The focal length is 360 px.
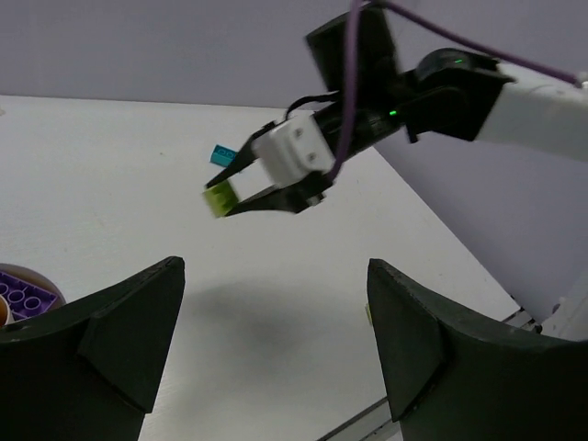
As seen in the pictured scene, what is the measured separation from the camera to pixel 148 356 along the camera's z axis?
11.4cm

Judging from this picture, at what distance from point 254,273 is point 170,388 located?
206 millimetres

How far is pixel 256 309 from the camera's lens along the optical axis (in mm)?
523

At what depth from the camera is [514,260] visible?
80.7 centimetres

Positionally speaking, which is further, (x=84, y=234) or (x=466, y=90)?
(x=84, y=234)

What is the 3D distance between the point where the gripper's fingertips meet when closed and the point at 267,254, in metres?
0.454

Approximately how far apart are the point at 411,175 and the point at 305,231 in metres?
0.470

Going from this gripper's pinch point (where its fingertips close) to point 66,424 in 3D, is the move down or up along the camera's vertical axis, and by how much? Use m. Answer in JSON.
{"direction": "down", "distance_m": 0.025}

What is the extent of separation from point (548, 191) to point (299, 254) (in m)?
0.545

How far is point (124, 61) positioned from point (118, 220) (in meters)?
0.338

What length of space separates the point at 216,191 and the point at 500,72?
0.284 m

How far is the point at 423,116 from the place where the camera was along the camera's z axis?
31.1 cm

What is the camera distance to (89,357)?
0.081 meters

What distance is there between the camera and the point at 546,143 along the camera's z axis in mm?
314

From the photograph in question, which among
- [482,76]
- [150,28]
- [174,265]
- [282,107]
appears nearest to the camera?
[174,265]

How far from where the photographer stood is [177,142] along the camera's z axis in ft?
2.322

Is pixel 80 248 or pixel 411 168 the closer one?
pixel 80 248

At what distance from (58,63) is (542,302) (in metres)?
1.066

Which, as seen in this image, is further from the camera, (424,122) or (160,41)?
(160,41)

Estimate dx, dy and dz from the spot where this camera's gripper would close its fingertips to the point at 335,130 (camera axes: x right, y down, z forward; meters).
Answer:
(0.050, -0.103, 0.183)

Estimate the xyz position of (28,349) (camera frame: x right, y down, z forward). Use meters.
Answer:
(-0.045, 0.022, 0.062)

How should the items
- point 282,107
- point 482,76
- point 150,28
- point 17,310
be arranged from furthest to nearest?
point 282,107, point 150,28, point 17,310, point 482,76

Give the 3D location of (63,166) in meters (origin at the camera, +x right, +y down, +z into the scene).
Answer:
(-0.354, -0.091, 0.567)

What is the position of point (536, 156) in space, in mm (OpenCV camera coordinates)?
(522, -142, 748)

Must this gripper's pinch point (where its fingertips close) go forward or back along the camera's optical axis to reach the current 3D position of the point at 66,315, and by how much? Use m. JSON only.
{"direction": "back", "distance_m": 0.065}

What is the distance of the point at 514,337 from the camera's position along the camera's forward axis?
0.069m

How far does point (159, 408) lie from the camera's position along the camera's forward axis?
39.5cm
